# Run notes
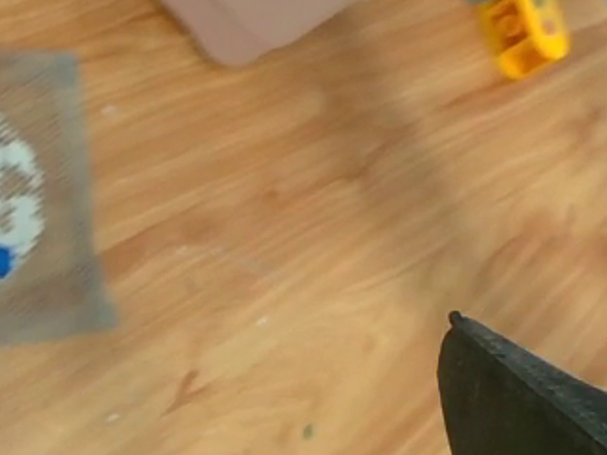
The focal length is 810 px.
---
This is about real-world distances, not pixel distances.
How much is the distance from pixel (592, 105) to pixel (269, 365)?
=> 0.367m
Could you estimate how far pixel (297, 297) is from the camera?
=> 0.398m
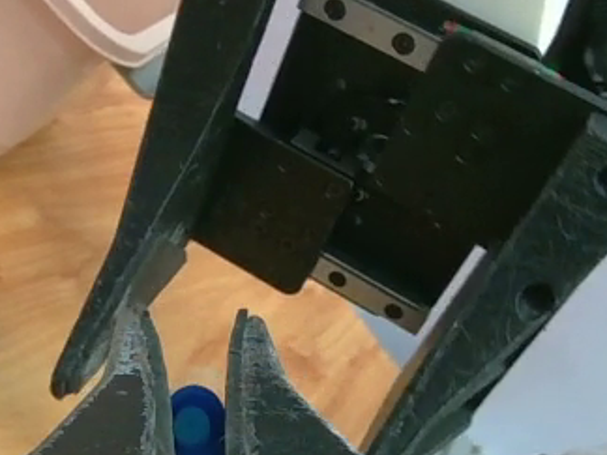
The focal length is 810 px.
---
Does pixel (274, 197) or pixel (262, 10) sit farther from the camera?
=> pixel (274, 197)
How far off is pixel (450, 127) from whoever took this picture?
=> 0.208m
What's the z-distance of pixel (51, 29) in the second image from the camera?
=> 0.390m
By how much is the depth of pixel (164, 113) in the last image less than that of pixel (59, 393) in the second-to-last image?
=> 0.105m
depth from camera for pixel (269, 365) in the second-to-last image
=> 0.375m
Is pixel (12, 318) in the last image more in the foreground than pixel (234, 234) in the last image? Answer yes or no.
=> no
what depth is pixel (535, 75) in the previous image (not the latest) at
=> 0.586m
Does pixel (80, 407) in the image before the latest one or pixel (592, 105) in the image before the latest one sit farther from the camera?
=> pixel (592, 105) in the image before the latest one
